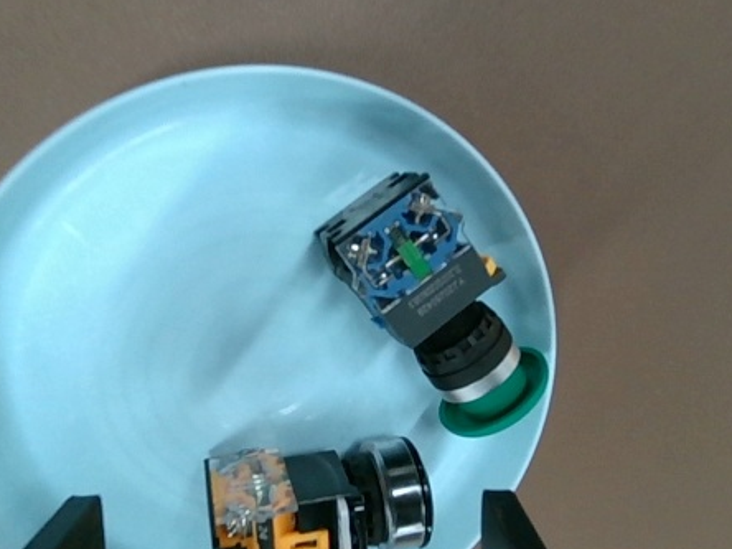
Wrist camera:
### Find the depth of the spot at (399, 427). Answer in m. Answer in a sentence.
It's 0.223 metres away.

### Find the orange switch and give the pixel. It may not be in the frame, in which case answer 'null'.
(299, 521)

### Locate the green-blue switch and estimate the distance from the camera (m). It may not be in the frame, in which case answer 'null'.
(431, 299), 0.182 metres

